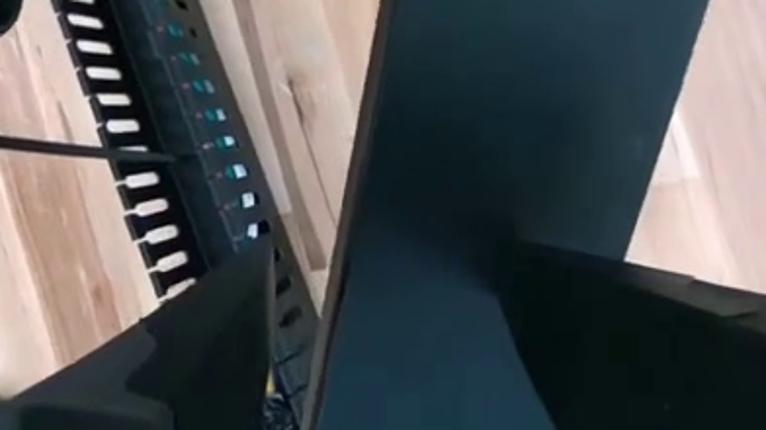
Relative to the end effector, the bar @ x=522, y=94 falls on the right.
